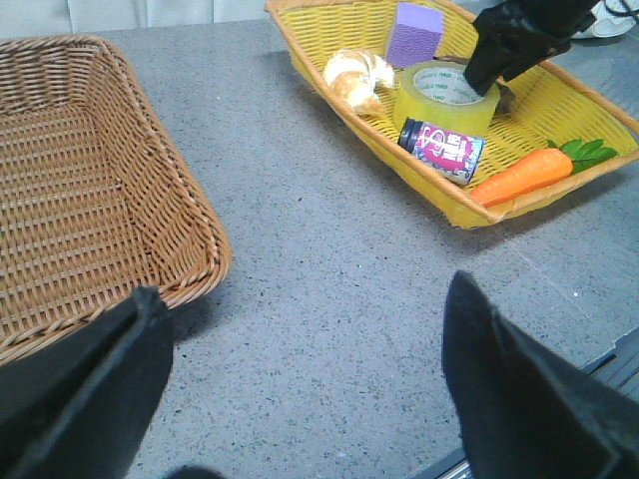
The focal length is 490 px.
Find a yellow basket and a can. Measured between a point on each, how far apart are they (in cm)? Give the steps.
Yellow basket: pixel (519, 206), depth ~ 37.7 cm
Can: pixel (440, 149), depth ~ 46.8 cm
Difference in the image plane ~ 6.8 cm
Depth difference = 46.8 - 37.7 = 9.1 cm
Straight-line distance = sqrt(difference in the image plane**2 + depth difference**2) = sqrt(6.8**2 + 9.1**2) = 11.4 cm
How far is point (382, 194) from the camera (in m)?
0.48
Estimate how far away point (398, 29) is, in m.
0.62
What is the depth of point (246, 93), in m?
0.58
